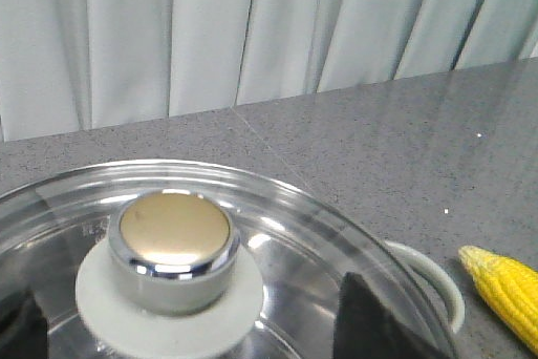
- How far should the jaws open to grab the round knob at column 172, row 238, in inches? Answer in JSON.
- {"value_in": 1.6}
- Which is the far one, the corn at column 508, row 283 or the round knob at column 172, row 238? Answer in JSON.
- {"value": "corn"}
